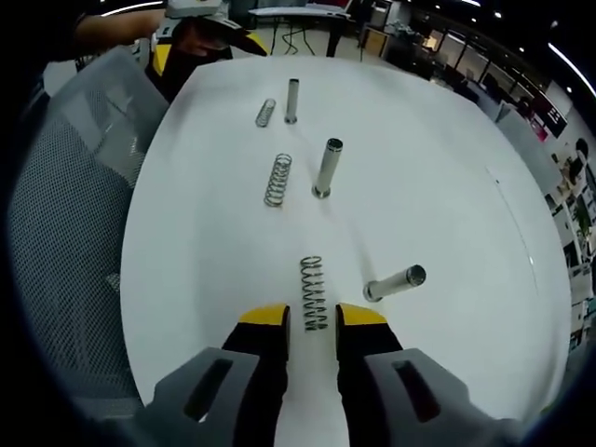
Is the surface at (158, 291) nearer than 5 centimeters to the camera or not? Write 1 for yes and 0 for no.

0

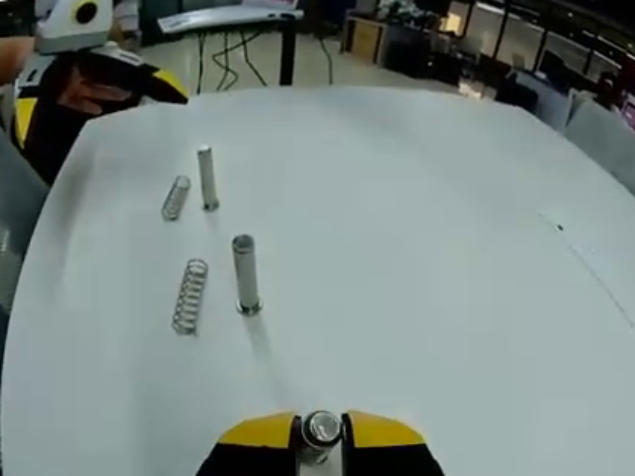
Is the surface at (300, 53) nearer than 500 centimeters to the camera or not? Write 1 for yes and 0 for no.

1

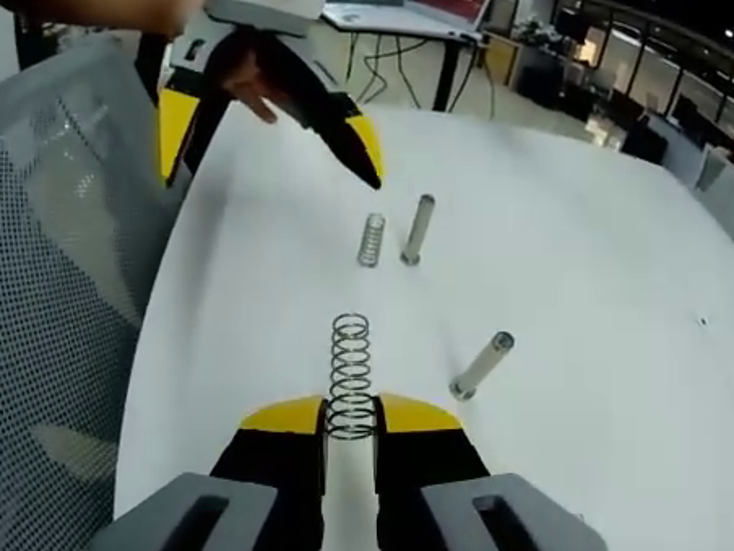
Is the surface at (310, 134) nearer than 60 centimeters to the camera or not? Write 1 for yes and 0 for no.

1

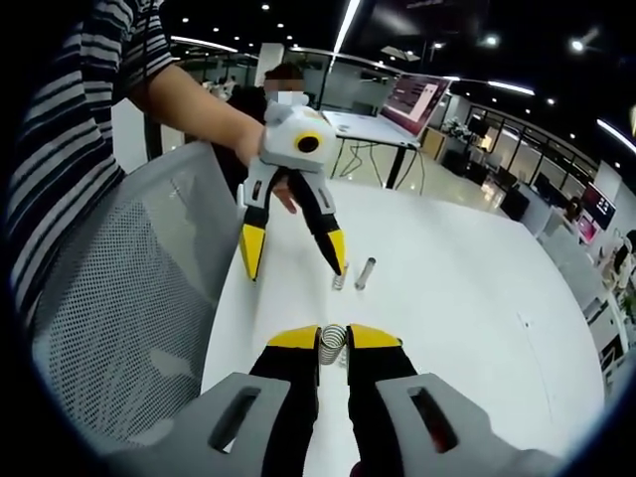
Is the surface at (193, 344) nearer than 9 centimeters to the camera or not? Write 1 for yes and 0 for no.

0

